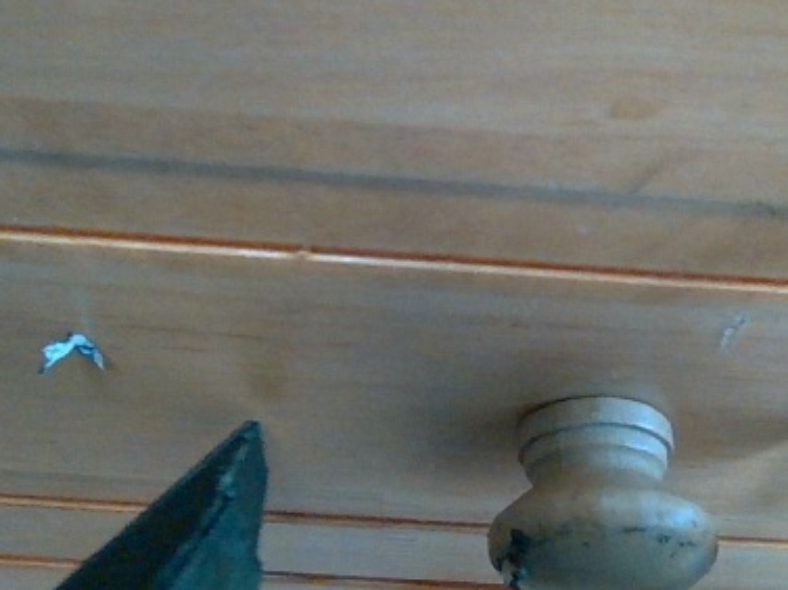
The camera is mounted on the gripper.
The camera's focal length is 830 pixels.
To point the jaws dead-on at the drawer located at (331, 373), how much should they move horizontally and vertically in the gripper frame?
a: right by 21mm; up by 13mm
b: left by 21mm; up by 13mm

b

